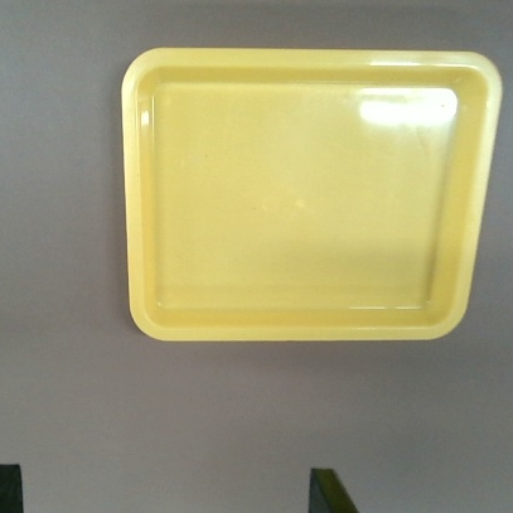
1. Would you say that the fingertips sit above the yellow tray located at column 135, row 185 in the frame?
no
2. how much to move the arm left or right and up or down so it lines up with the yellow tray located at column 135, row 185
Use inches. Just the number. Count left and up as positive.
[1.9, 5.1]
